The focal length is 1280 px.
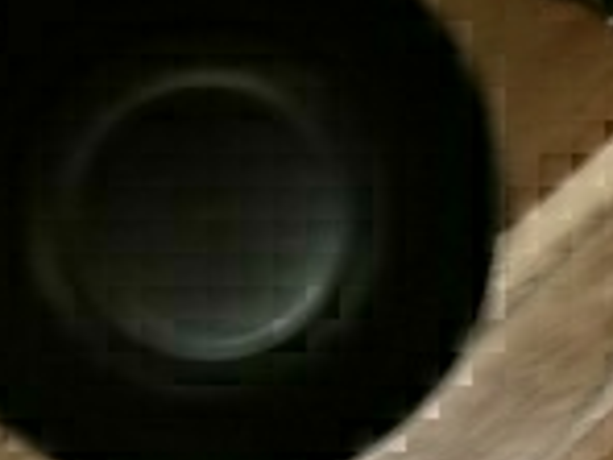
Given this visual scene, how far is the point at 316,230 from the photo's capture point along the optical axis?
16.26 inches

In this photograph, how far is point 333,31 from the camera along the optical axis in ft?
1.307

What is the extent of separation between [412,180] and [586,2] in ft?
0.309

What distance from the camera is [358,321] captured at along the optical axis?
40.0cm

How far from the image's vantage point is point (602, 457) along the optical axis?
0.415m

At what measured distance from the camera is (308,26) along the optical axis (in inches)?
15.82

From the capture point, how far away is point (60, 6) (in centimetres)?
38.2

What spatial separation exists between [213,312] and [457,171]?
0.092m

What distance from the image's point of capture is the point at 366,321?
15.67 inches

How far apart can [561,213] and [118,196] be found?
5.77 inches

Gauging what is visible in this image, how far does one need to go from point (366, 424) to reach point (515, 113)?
0.427 feet

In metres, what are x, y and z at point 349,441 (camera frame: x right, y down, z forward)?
(0.012, 0.058, 0.352)

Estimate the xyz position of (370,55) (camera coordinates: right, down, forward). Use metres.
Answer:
(0.020, -0.054, 0.397)

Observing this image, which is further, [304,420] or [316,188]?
[316,188]

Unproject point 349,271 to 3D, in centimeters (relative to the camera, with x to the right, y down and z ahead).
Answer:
(1.4, 1.3, 40.9)

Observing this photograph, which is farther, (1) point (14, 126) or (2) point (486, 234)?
(1) point (14, 126)

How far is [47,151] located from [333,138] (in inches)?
3.58

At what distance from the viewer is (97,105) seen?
1.349 ft

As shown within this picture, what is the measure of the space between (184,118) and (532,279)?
0.126m

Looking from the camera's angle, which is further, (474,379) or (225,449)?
(474,379)

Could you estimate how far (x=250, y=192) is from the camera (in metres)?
0.415
